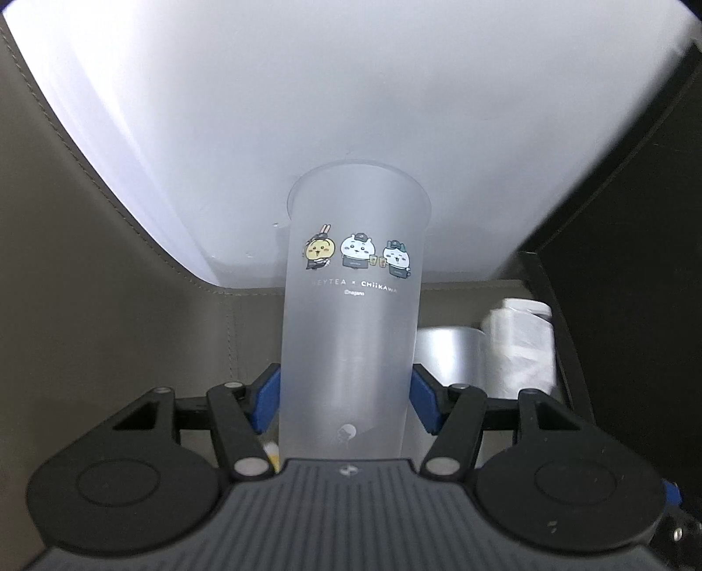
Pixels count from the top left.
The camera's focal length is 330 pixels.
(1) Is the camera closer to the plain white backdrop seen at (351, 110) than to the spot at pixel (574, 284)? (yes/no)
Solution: yes
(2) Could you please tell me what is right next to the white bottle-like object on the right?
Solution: A shiny silver object is right next to the white bottle-like object, on its left.
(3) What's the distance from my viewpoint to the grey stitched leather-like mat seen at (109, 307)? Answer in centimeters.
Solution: roughly 16.3 cm
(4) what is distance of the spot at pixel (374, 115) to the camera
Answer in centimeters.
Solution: roughly 19.3 cm
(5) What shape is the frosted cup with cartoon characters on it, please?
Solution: A tall, slightly tapered cylinder
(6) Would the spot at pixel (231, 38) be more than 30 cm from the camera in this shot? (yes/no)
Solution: no
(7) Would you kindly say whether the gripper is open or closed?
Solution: The gripper is partly open, with its jaws on either side of the frosted cup.
